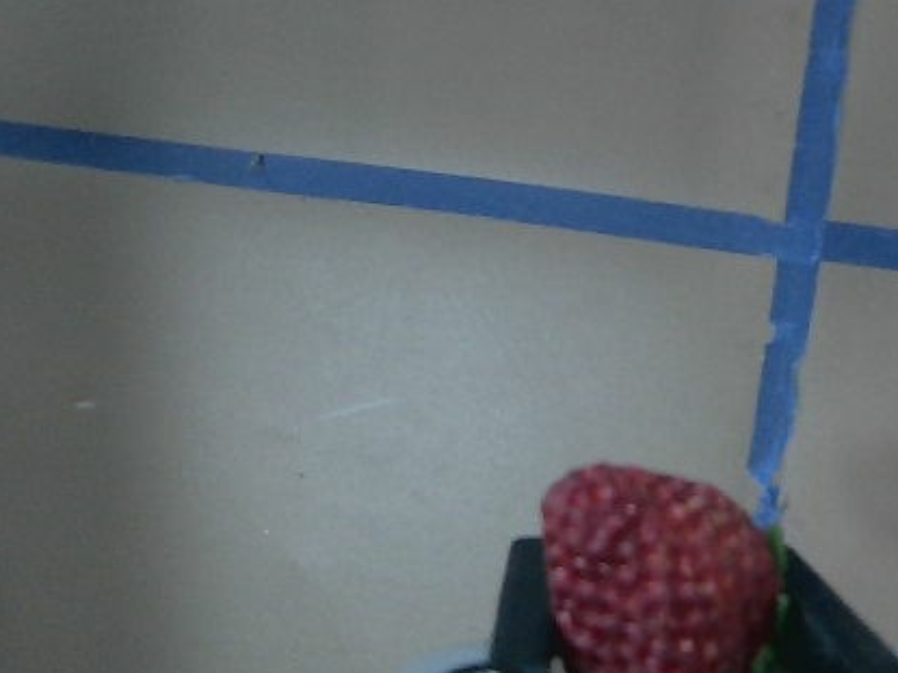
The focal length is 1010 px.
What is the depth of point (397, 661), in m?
0.28
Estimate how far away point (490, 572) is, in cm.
26.8
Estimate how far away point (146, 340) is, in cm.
27.3
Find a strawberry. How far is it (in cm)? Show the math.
Position in the image: (663, 581)
Opposite edges: (550, 592), (777, 592)
Size in pixels = 777 − 550 = 227 px
True size ≈ 3.2 cm
Distance = focal length × true size ÷ size in pixels = 1010 × 3.2 ÷ 227 = 14.2 cm
